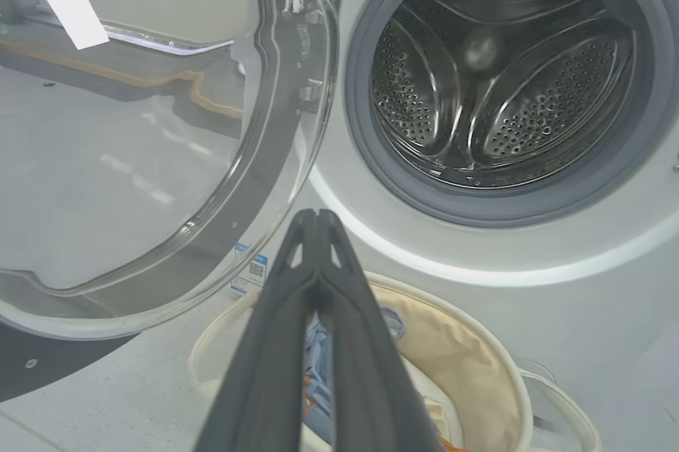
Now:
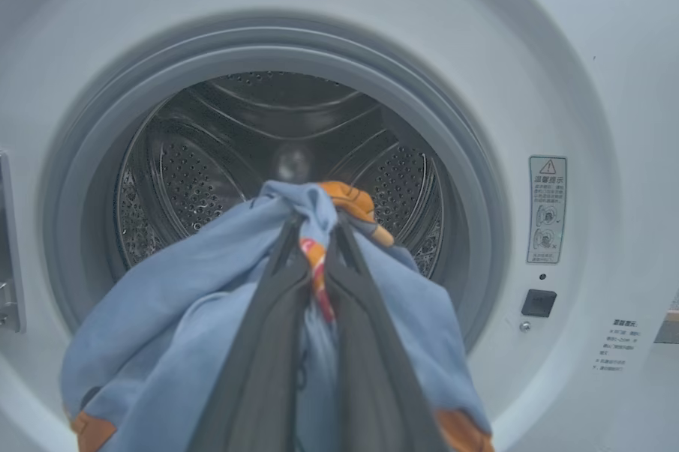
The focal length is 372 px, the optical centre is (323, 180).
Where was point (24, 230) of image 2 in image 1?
[343, 44]
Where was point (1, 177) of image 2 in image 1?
[339, 10]
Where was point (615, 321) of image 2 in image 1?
out of view
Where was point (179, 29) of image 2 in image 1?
out of view
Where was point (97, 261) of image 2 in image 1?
[372, 74]
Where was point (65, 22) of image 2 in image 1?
out of view
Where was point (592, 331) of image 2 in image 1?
out of view
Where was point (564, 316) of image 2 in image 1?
out of view
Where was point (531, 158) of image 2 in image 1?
out of view
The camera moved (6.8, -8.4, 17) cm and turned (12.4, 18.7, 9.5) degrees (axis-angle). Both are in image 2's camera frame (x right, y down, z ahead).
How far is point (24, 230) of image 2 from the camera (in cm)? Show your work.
Match in image 1: (343, 44)
Lens distortion: too large to triangulate
Depth ≈ 24.3 cm
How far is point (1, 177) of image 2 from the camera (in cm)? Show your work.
Match in image 1: (339, 10)
Lens distortion: too large to triangulate
Depth ≈ 22.9 cm
